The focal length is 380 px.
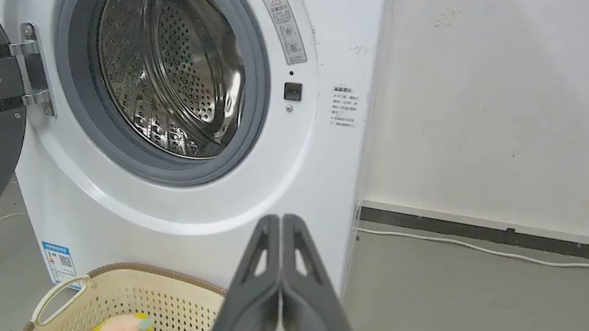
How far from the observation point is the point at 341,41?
0.436 m

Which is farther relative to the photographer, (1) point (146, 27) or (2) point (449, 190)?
(2) point (449, 190)

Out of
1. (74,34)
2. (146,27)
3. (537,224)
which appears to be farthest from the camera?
(537,224)

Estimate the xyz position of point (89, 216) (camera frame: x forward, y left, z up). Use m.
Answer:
(0.652, 0.364, -0.089)

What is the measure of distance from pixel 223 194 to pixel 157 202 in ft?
0.416

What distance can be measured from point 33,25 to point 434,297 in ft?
3.000

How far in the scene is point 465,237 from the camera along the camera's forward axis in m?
1.065

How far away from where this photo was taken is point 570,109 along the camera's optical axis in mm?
892

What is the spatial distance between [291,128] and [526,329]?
2.193 ft

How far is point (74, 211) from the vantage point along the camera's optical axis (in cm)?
65.7

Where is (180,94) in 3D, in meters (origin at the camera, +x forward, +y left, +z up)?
(0.915, 0.273, 0.170)

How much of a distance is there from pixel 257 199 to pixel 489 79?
658 mm

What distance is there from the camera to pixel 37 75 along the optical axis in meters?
0.578

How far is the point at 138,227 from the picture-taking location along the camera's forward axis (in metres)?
0.628

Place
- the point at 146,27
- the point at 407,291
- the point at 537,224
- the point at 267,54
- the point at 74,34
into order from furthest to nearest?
1. the point at 537,224
2. the point at 407,291
3. the point at 146,27
4. the point at 74,34
5. the point at 267,54

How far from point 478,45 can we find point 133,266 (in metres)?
0.859

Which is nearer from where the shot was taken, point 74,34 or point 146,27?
point 74,34

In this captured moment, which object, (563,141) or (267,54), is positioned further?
(563,141)

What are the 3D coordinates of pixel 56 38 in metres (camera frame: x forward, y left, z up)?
(0.555, 0.350, 0.187)

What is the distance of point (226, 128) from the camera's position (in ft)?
3.039

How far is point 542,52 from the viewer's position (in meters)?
0.866

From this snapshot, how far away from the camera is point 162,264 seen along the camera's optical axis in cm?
64.9

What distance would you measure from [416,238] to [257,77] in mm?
763
